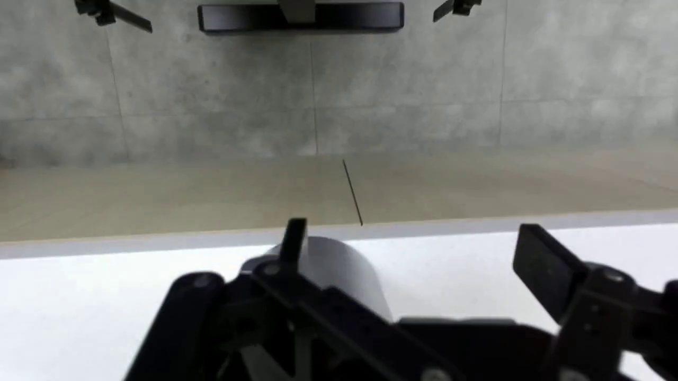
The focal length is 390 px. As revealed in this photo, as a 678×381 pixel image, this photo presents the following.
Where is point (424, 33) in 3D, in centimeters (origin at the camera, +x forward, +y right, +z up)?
(118.0, 25.1, 48.3)

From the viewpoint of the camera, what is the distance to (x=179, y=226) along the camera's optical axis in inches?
19.55

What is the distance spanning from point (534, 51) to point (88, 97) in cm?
137.8

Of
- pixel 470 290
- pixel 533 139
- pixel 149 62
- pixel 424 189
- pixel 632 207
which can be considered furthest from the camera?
pixel 533 139

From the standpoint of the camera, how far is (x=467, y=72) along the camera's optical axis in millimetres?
1212

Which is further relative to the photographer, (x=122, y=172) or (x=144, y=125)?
(x=144, y=125)

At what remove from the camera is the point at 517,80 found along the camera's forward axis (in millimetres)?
1223

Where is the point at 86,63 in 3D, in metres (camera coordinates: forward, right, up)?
(1.163, -0.761, 0.386)

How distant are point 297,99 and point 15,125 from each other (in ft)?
2.873

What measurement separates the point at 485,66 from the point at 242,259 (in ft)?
3.532

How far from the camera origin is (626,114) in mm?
1263

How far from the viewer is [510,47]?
3.931 feet

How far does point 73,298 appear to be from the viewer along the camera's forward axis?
41.4 cm

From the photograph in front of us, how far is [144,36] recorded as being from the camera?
115.1 cm

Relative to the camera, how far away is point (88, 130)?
1214 millimetres

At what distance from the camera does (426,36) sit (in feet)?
3.879

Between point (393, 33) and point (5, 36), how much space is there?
3.739 ft

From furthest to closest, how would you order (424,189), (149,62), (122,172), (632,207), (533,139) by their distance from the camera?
(533,139), (149,62), (122,172), (424,189), (632,207)

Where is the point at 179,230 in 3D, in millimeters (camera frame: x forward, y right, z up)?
(476, -198, -47)

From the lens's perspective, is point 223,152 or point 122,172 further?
point 223,152

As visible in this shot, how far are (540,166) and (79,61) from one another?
129.2 cm

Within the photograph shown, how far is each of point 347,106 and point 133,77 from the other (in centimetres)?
65.5

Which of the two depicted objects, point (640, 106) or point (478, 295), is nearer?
point (478, 295)
